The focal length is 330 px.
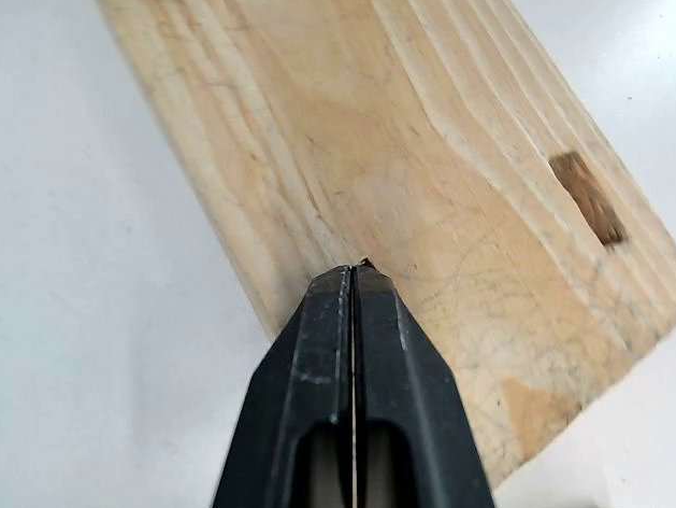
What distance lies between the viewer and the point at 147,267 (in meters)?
0.113

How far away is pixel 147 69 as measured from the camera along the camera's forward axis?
106 millimetres

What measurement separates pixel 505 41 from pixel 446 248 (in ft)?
0.311

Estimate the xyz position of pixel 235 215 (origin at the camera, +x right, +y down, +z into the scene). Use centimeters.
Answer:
(-3.0, -1.1, 9.7)

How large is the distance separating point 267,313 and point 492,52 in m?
0.130

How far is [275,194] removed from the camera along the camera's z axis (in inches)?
3.88

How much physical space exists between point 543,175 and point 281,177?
90mm

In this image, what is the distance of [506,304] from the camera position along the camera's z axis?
10.1cm

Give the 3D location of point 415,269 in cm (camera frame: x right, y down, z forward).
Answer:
(2.4, 0.5, 10.2)

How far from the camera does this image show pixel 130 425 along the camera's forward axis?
102 mm

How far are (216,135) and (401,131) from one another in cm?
6.0

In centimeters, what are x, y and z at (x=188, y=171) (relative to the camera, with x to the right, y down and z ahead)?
(-4.6, -2.5, 10.2)

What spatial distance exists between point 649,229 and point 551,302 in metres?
0.052

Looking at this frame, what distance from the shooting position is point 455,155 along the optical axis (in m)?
0.112

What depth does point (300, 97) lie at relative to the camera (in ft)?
0.350

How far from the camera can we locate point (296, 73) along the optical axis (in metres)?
0.108

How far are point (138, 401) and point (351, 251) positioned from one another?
0.271 ft

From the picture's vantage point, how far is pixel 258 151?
0.329ft
